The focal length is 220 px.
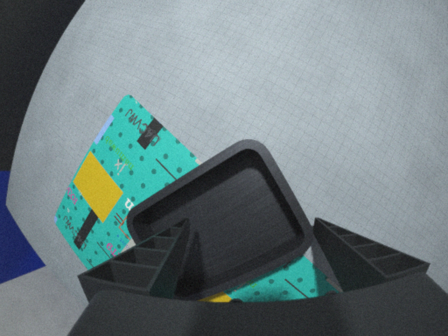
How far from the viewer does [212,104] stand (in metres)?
0.19

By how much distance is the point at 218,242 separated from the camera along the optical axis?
187 millimetres

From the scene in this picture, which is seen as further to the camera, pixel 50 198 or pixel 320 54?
pixel 50 198

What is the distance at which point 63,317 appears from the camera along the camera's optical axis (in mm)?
361

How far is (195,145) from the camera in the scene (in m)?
0.20

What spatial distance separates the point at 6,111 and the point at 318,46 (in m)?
0.58

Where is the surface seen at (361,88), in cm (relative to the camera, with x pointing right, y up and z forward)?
(12.8, 7.3, 16.5)

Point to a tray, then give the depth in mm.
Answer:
[227,219], 186 mm

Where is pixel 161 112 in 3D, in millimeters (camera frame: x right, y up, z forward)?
(-61, 54, 201)

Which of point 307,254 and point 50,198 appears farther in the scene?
point 50,198

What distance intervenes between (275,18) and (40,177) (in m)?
0.37

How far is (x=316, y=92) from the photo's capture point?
17.4 cm

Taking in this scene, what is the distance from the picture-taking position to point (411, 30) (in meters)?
0.15

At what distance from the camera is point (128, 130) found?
20.8 cm

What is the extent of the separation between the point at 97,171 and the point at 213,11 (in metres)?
0.22

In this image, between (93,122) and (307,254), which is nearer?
(307,254)

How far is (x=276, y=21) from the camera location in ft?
0.59

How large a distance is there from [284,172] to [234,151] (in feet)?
0.17
